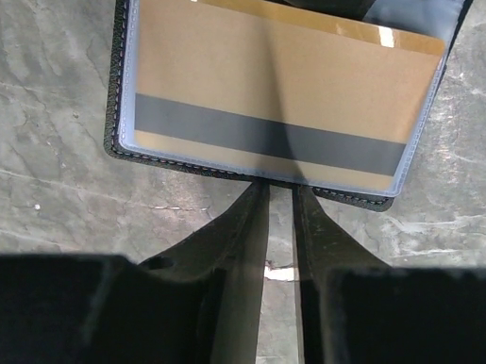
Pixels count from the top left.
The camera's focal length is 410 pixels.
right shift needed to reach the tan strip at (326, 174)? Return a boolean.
true
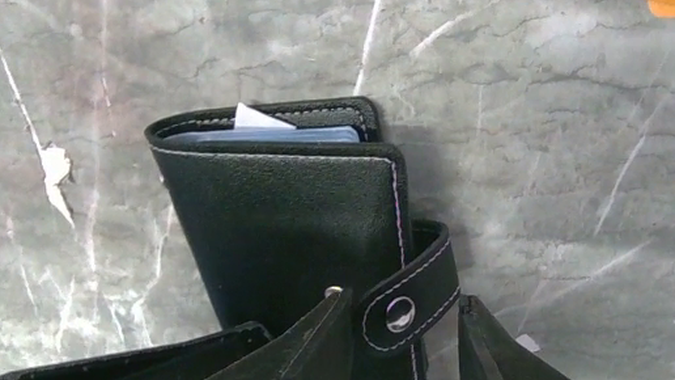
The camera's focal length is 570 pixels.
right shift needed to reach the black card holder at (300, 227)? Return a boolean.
false
